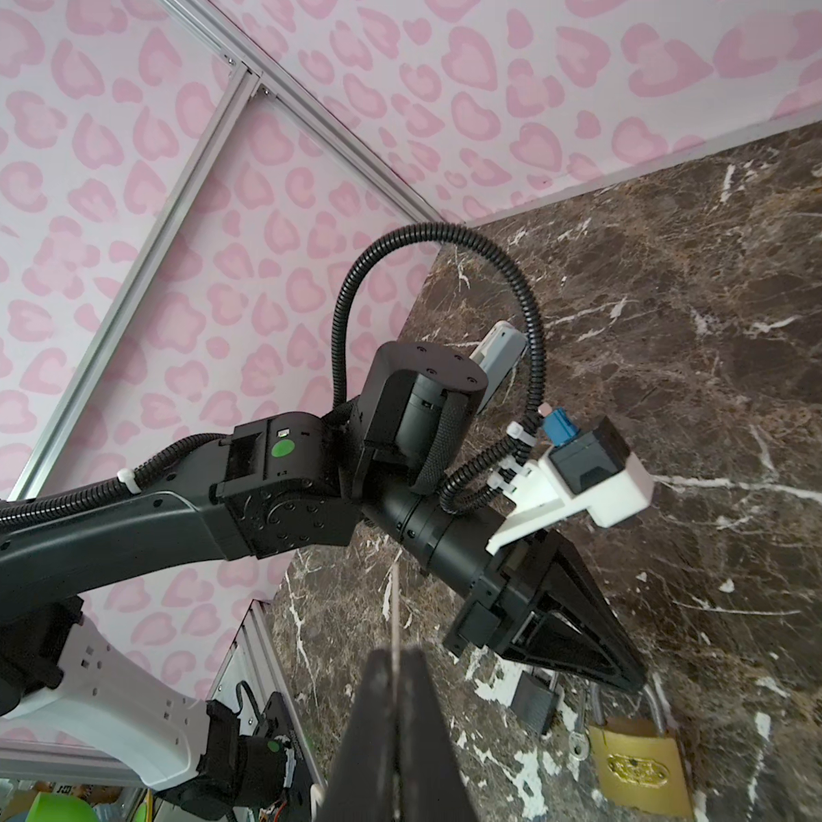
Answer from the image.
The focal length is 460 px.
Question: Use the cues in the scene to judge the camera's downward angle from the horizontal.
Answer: About 30°

